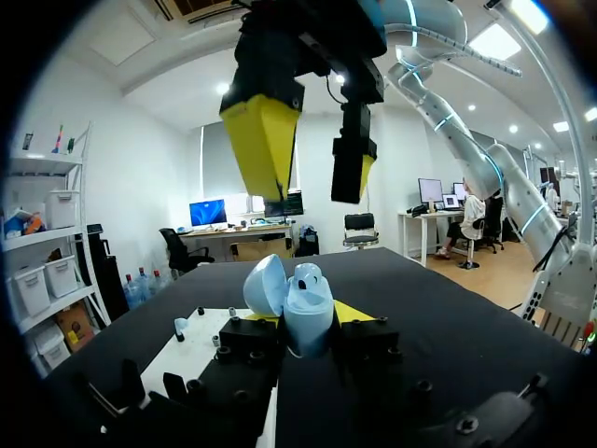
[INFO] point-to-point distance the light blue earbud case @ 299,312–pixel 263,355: 0.03 m
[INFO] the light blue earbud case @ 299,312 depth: 0.09 m
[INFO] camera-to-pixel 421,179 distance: 2.33 m
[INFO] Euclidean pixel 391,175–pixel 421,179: 0.44 m
